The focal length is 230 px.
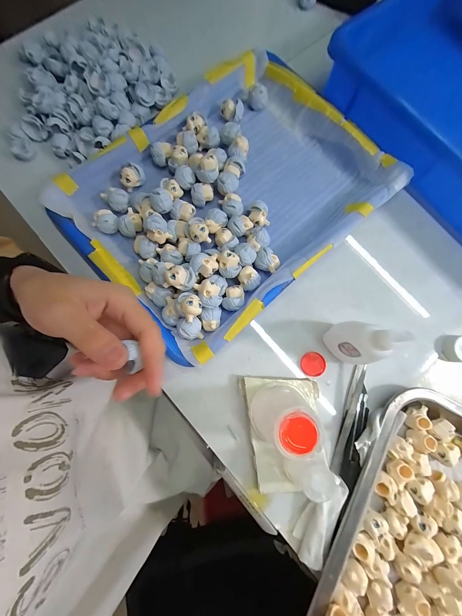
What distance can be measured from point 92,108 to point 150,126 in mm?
70

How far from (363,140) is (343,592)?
45.2cm

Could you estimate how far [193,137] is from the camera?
27.2 centimetres

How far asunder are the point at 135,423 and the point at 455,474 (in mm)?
351

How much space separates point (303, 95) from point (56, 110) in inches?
11.50

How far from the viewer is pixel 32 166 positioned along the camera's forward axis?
0.281 meters

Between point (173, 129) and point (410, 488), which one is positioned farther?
point (173, 129)

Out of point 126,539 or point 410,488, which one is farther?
point 126,539

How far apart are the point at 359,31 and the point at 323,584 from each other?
56.2 cm

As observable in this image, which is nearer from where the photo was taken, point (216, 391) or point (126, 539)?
point (216, 391)

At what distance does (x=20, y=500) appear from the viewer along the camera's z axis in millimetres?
153

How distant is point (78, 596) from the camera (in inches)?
8.08

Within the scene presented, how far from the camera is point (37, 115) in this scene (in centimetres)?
26.5

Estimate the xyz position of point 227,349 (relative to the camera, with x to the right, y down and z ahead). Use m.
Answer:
(-0.004, 0.045, 0.250)

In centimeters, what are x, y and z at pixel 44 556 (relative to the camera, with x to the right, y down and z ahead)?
(-12.8, 17.0, 15.8)

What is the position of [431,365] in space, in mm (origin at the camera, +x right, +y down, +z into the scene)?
(220, 64, 257)

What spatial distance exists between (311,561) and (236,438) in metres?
0.119

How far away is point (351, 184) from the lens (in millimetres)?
292

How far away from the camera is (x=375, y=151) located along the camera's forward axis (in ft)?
0.901

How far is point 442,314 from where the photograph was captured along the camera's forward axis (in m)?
0.272

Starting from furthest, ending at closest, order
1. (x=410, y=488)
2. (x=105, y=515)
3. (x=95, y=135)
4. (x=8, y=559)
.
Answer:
(x=95, y=135)
(x=105, y=515)
(x=410, y=488)
(x=8, y=559)

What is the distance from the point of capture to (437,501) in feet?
0.705

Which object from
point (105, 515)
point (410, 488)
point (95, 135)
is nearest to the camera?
point (410, 488)
